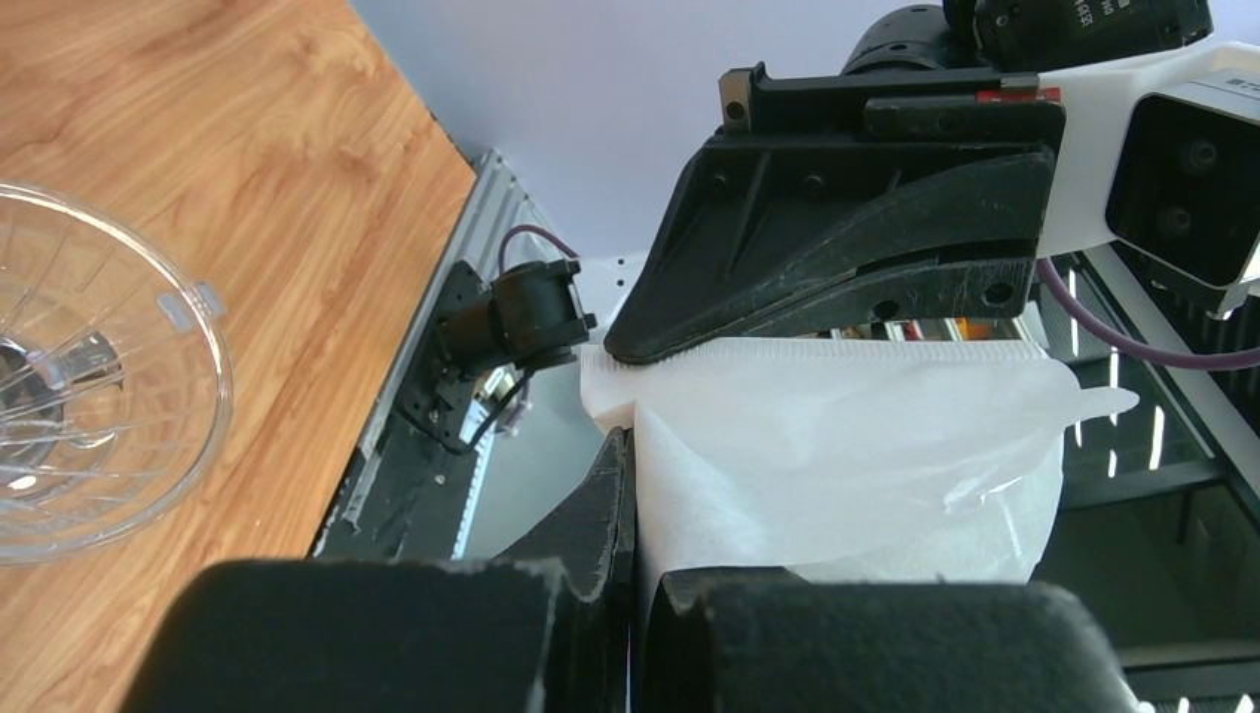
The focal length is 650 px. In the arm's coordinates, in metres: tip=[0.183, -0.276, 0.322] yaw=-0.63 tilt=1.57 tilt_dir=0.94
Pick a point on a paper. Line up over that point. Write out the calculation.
Paper: pixel (850, 461)
Where the gripper would land: (635, 437)
Gap right in the image ≈ 0.012 m
Gap up in the image ≈ -0.012 m
Image right, in the arm's axes = (cos(yaw), sin(yaw)) = (cos(-0.63), sin(-0.63)) = (0.808, -0.589)
Image up, in the arm's axes = (-sin(yaw), cos(yaw)) = (0.589, 0.808)
Move = gap right × image right + gap up × image up = 0.012 × (0.808, -0.589) + (-0.012) × (0.589, 0.808) = (0.003, -0.017) m
New position = tip + move = (0.183, -0.276) + (0.003, -0.017) = (0.186, -0.293) m
Length of the move = √(0.003² + (-0.017)²) = 0.017 m
Lined up already (within 0.02 m)? 0.017 < 0.02, so yes
